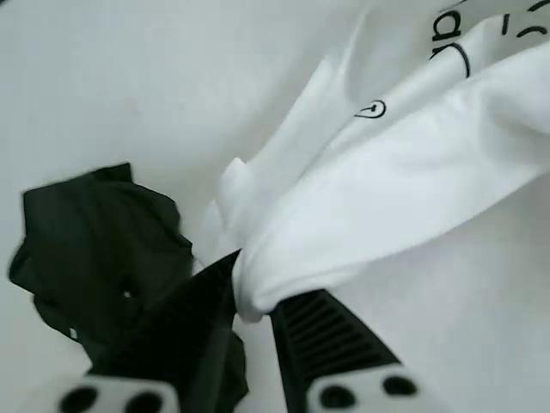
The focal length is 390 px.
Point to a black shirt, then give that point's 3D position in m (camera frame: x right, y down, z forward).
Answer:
(94,249), at (-0.124, 0.030, 0.269)

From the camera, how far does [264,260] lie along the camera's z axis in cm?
11.8

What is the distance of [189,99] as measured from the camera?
306mm

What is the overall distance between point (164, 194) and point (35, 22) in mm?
211

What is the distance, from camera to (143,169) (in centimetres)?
31.9

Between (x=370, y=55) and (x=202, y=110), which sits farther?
(x=202, y=110)

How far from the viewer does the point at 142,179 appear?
0.319 metres

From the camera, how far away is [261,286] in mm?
115

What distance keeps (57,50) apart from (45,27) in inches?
1.06

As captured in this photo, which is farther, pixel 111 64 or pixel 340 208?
pixel 111 64

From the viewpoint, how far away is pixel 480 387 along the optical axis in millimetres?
245

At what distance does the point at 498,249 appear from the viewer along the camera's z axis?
238mm

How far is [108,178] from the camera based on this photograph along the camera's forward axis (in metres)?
0.307

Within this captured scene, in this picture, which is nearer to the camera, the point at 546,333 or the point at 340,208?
the point at 340,208

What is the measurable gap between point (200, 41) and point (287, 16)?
0.071m

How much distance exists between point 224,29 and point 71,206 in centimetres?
17.1

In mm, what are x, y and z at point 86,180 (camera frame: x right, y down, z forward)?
(-139, -19, 288)

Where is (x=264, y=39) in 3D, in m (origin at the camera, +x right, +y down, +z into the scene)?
(-0.008, -0.123, 0.287)
